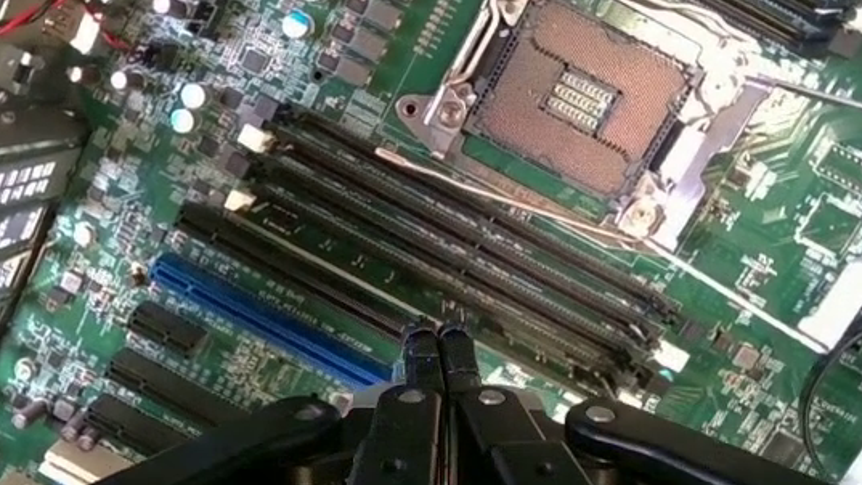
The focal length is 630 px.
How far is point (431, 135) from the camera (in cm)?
20.7
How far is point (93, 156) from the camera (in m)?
0.221
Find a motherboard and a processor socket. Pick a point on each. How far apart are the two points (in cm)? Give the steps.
Motherboard: at (458, 40), depth ≈ 20.4 cm
Processor socket: at (581, 100), depth ≈ 20.3 cm
Offset in the image plane ≈ 4.4 cm
Depth offset = 20.4 − 20.3 = 0.1 cm
Distance = √(offset in the image plane² + depth offset²) = √(4.4² + 0.1²) = 4.4 cm
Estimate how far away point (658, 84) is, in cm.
19.9
